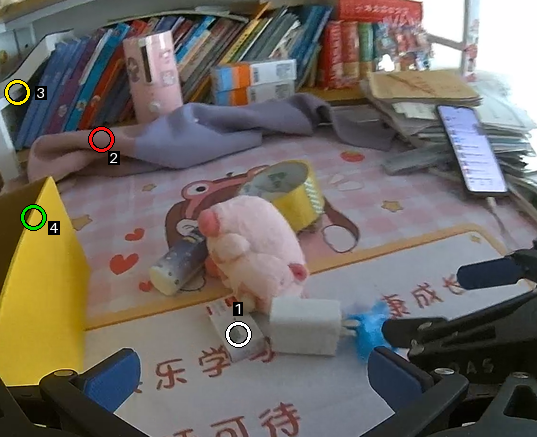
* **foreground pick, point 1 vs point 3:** Point 1.
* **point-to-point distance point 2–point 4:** 28.7 centimetres.
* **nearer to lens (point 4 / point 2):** Point 4.
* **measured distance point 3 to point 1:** 63.8 centimetres.
